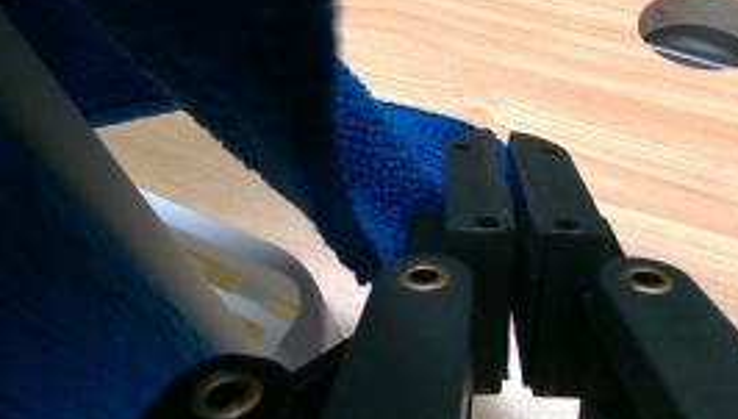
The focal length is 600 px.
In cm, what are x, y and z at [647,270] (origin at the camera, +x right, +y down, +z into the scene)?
(3.4, 0.7, 6.9)

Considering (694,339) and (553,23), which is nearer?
(694,339)

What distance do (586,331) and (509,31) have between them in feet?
0.602

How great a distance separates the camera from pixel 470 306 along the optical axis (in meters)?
0.067

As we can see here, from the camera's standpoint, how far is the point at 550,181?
0.088 m

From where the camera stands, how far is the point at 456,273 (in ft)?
0.238

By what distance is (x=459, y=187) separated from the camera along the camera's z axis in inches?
3.51

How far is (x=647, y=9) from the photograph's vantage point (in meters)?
0.228

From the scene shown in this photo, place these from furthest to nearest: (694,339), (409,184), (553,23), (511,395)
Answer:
(553,23), (511,395), (409,184), (694,339)

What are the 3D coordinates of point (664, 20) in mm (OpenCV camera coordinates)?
(120, -77, 227)

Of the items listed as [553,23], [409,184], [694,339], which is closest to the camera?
[694,339]

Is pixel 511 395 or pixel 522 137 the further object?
pixel 511 395

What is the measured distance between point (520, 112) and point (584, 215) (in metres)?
0.137

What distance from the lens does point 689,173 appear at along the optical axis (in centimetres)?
17.9

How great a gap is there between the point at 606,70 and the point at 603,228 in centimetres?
15.8

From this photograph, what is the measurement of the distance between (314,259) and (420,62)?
9.2cm

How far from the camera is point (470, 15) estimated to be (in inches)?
9.65

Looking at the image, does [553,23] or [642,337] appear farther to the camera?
[553,23]

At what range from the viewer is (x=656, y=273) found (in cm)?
6.9

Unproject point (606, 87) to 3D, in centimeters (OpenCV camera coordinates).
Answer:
(8.6, -4.4, 20.7)

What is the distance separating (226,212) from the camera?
21.2 cm

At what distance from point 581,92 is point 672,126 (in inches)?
1.34
